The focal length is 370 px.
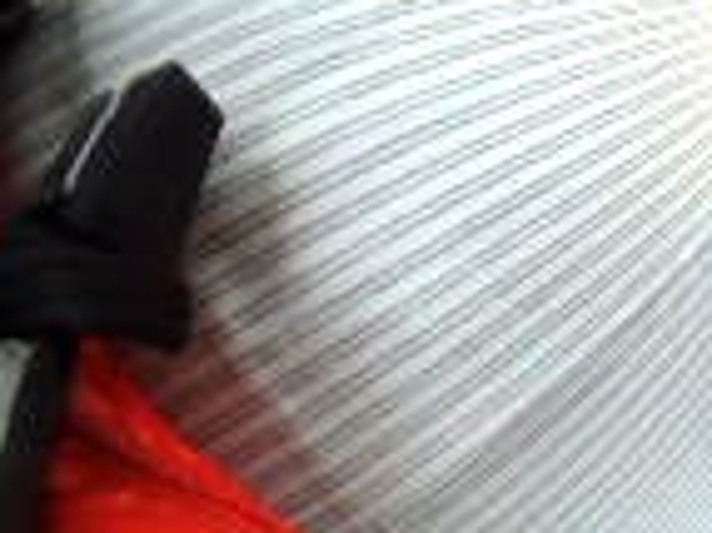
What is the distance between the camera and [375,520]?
68mm

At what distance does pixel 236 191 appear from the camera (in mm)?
73

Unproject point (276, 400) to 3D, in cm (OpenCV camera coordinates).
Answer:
(-1.6, 2.5, 6.9)

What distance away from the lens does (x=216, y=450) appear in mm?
68

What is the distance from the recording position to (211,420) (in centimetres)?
6.8

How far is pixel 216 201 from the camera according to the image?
0.07 meters

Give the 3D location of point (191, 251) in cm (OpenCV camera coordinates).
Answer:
(-3.2, -0.3, 7.2)

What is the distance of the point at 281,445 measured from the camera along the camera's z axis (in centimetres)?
6.8

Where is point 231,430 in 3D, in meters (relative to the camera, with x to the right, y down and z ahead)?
(-0.025, 0.031, 0.068)

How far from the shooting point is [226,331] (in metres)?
0.07

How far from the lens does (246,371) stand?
7.0 cm

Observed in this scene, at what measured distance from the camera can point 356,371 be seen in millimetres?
71
